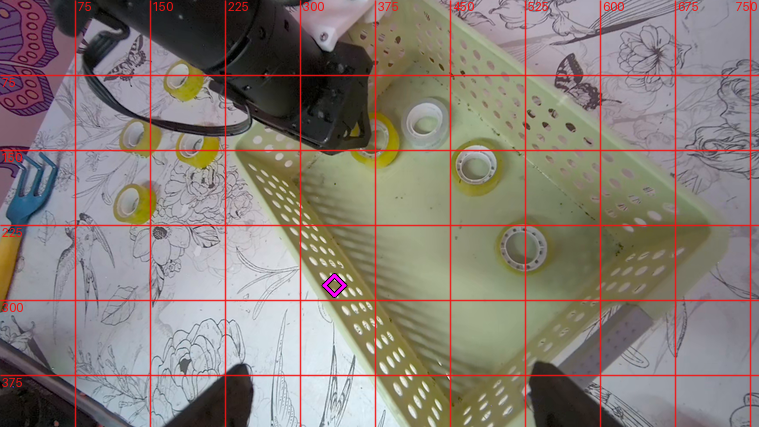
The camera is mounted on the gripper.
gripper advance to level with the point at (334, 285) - 125 mm.
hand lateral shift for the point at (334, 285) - Left by 48 mm.
